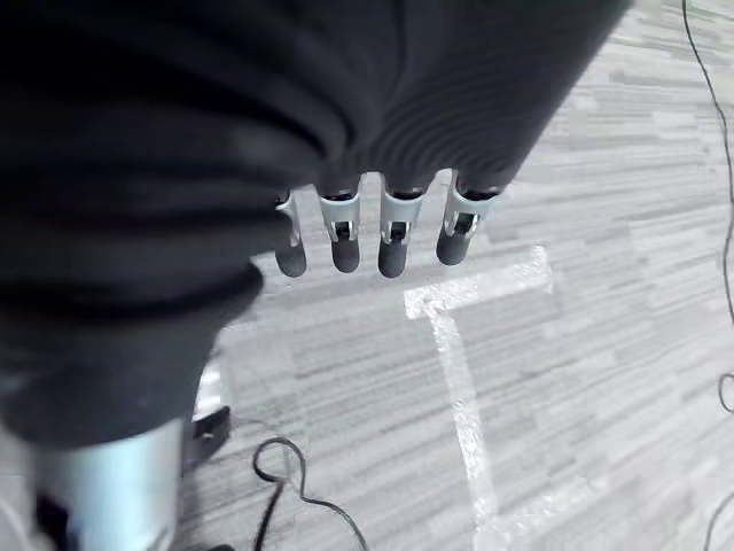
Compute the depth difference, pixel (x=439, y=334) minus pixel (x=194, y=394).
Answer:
557 mm
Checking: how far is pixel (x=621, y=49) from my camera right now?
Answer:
910 mm
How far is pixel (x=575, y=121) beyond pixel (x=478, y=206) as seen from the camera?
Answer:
709 mm
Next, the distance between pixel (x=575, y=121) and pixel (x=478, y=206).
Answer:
928 mm
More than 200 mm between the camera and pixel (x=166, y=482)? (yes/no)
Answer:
no
